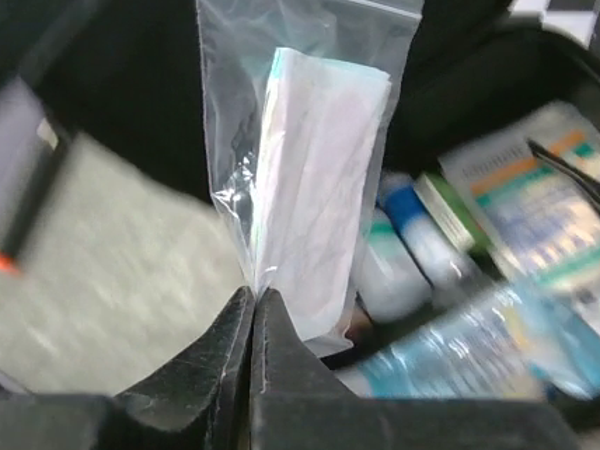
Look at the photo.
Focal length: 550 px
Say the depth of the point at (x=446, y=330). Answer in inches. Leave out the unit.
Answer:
14.6
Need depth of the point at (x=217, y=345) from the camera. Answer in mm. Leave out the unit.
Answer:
100
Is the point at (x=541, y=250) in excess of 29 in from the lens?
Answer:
nope
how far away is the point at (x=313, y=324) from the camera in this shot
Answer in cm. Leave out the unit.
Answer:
15.6
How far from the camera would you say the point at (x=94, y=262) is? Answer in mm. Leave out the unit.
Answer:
579
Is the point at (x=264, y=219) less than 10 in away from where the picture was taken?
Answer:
yep
